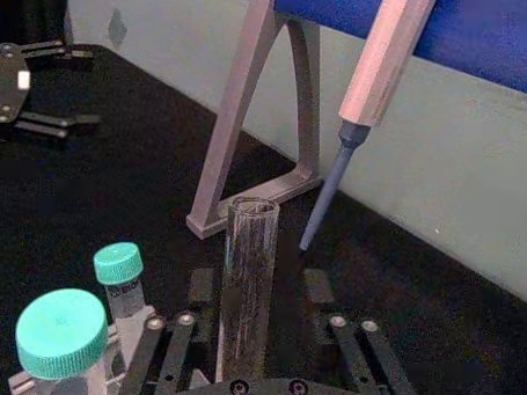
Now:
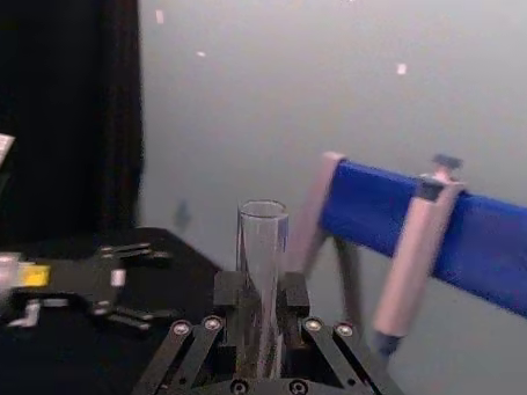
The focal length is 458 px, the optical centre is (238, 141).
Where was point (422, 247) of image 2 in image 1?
[408, 14]
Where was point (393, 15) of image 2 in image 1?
out of view
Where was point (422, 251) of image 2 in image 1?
[407, 20]
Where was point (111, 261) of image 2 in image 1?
[14, 61]
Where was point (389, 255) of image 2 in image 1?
[362, 36]
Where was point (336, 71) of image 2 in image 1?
out of view
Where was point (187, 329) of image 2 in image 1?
on the gripper
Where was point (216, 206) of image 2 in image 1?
[153, 13]
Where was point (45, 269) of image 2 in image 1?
out of view
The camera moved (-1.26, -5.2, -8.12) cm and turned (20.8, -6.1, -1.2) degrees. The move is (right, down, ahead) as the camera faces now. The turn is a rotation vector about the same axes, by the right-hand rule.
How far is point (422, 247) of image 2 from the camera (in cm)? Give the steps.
Same point in image 1: (408, 14)
Lens distortion: small
With the camera's turn undone = (408, 14) rotated by (-20.8, 6.1, 1.2) degrees = (461, 186)
Parallax in y = 186 - 247 = -61 px
Pixels from centre = 186 - 141 = 45 px
Depth = (focal length * move down - pixels from centre * move ahead) / parallax = (458 * (-5.2) - 45 * (-8.12)) / (-61) = (-2381.6 - (-365.4)) / (-61) = -2016.2 / (-61) = 33.1 cm
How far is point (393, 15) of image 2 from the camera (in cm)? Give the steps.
Same point in image 1: out of view, so can't triangulate
Depth by eye ≈ 50.4 cm
